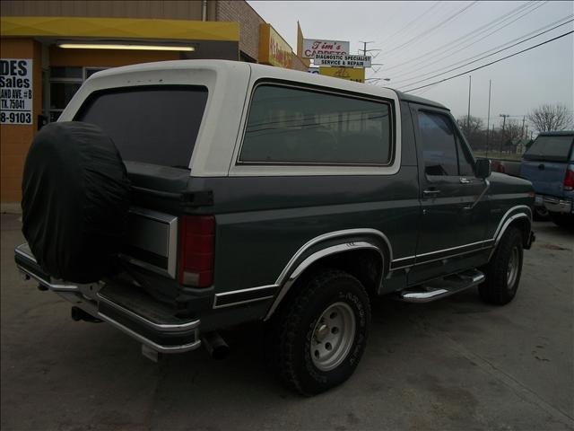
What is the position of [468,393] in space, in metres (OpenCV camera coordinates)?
(1.26, 1.24, 3.44)

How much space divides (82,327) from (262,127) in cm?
269

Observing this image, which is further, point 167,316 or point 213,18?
point 213,18

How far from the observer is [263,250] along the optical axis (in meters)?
2.77

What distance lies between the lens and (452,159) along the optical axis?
4461mm

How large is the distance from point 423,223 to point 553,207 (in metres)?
6.83

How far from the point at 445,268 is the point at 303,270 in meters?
1.91

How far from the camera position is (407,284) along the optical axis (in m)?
3.99

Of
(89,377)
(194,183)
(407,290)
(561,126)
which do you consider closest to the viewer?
(194,183)

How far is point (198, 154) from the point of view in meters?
2.59

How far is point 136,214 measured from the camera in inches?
111

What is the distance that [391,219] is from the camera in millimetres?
3592

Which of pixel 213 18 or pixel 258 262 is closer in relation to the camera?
pixel 258 262

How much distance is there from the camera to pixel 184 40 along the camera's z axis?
378 inches

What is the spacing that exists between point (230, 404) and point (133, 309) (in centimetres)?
99

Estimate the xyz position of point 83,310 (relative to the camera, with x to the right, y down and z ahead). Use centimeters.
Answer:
(-132, 61, 321)

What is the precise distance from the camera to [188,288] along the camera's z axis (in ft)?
8.41

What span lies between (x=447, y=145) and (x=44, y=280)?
11.2 feet

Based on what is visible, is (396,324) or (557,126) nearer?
(396,324)

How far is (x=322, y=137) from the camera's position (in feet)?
10.8

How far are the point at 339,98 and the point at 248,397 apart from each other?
2135 millimetres

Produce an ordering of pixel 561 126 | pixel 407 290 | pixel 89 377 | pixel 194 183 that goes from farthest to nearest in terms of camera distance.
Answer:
1. pixel 561 126
2. pixel 407 290
3. pixel 89 377
4. pixel 194 183

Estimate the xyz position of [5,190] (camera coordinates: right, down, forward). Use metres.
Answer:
(-5.62, -0.49, 9.88)
